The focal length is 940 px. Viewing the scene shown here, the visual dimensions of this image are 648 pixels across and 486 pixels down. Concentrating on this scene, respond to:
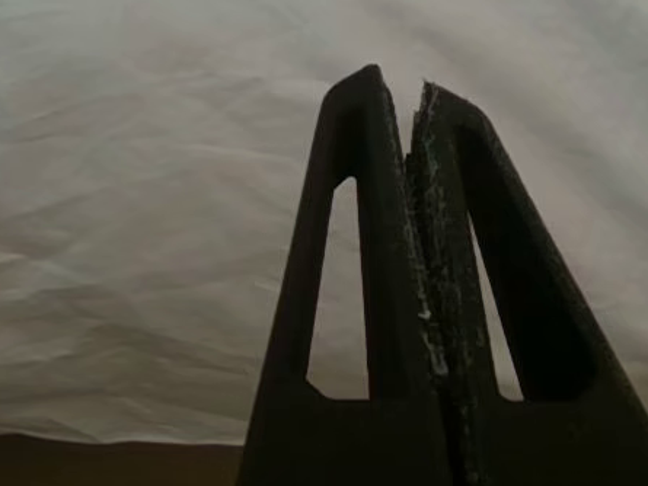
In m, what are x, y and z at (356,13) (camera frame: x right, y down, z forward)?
(0.012, -0.092, 0.372)

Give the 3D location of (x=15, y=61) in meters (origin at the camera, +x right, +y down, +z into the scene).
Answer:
(-0.123, -0.072, 0.371)

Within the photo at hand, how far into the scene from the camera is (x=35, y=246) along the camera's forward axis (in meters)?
0.39

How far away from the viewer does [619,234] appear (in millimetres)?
385

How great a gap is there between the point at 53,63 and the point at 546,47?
0.20 meters

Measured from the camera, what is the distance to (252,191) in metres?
0.38

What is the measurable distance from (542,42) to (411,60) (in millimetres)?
54

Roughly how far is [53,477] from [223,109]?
0.56 m

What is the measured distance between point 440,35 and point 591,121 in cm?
7.0

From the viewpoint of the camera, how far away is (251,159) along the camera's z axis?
14.87 inches

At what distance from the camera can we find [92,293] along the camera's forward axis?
0.40 m

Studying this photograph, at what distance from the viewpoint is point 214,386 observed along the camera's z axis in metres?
0.45

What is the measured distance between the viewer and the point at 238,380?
17.20 inches

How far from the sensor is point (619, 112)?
1.231 ft

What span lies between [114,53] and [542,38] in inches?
6.75

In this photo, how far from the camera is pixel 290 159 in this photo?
14.85 inches

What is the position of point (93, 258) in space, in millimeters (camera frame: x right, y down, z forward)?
(-96, 6, 394)
